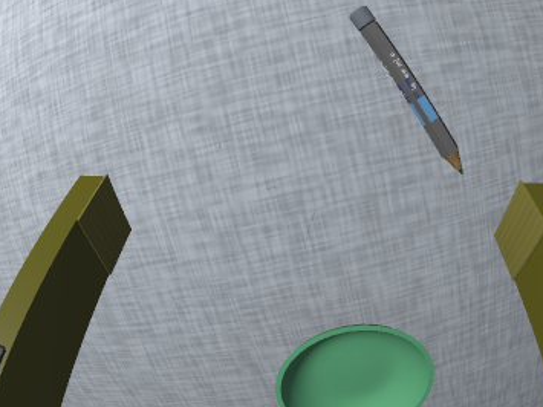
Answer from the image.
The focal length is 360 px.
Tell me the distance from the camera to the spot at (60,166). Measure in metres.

about 0.19 metres

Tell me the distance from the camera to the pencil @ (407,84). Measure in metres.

about 0.15 metres

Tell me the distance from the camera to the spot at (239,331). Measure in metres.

about 0.20 metres

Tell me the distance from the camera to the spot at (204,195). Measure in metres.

about 0.18 metres

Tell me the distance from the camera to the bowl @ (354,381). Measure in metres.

about 0.20 metres

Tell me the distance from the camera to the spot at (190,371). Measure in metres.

about 0.21 metres

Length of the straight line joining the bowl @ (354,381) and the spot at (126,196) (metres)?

about 0.17 metres

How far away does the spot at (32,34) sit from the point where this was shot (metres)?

about 0.17 metres

